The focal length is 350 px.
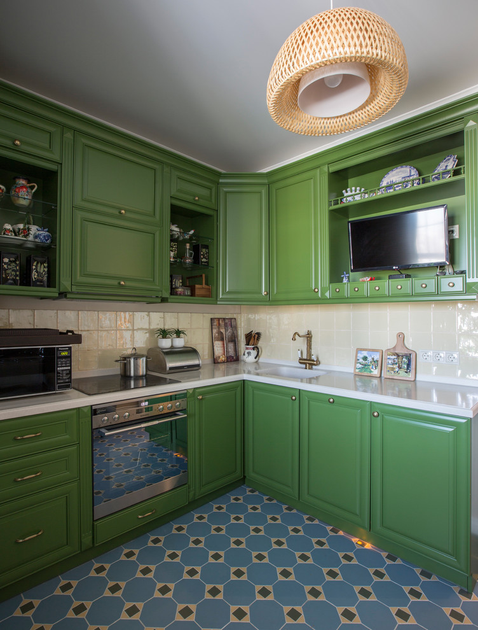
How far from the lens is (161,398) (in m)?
2.09

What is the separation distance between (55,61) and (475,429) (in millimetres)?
2748

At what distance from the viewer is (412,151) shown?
2.21 m

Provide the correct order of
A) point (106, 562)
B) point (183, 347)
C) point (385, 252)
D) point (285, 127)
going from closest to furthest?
point (285, 127) → point (106, 562) → point (385, 252) → point (183, 347)

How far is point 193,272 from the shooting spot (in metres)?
2.96

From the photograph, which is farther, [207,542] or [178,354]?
[178,354]

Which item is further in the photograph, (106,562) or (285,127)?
(106,562)

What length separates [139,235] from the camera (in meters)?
2.37

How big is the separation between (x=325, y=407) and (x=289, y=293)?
961 millimetres

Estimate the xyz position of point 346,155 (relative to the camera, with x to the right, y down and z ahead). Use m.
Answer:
(0.74, -1.10, 2.40)

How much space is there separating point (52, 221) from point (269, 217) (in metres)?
1.61

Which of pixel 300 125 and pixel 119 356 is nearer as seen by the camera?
pixel 300 125

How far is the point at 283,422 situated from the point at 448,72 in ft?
7.27

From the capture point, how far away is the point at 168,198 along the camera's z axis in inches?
100.0

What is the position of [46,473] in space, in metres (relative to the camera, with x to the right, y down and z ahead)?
(-0.92, 0.76, 1.67)

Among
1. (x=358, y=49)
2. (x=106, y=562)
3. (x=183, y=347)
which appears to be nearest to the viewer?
(x=358, y=49)

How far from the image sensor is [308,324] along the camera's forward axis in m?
2.91

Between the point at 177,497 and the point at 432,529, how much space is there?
1417 millimetres

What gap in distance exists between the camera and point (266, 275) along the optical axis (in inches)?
113

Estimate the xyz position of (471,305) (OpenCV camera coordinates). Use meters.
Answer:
(1.39, -0.06, 2.09)

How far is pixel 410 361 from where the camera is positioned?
2281 mm

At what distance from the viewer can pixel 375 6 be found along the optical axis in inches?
58.9

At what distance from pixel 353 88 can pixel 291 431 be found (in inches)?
74.4
